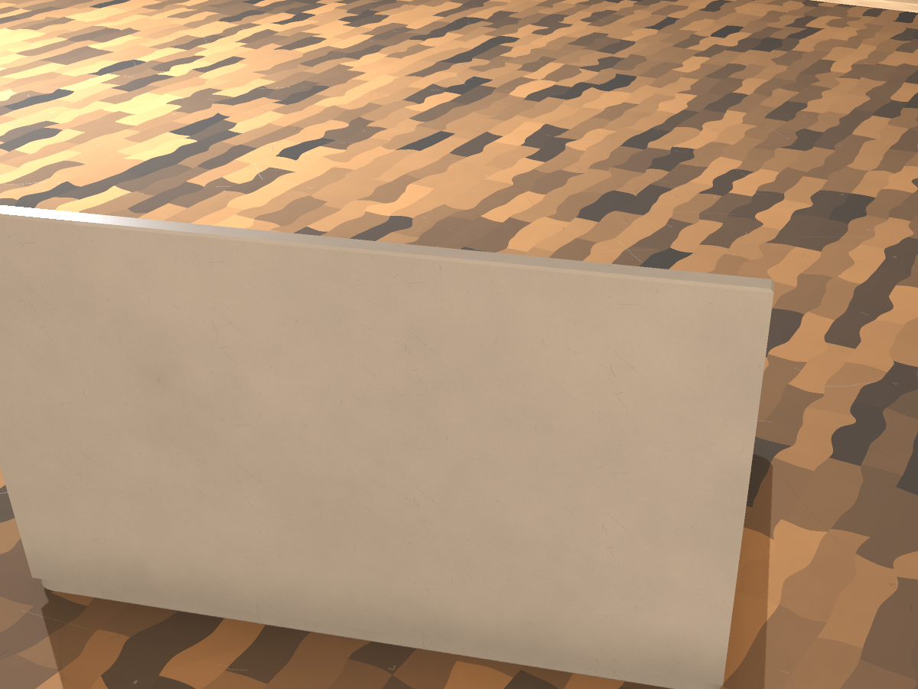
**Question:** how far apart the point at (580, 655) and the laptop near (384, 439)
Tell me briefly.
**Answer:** roughly 129 millimetres

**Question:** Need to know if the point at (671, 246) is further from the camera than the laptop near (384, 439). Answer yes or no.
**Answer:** Yes

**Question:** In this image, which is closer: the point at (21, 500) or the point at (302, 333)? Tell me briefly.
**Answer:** That would be the point at (302, 333).

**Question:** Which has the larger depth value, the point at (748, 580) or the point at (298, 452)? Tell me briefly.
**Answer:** The point at (748, 580) is further away.

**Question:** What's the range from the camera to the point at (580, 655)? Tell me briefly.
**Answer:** 554 millimetres, roughly.

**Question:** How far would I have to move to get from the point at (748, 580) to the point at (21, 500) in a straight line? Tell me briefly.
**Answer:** Around 329 millimetres, point to point.

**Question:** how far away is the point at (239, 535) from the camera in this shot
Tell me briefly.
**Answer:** That's 559 millimetres.

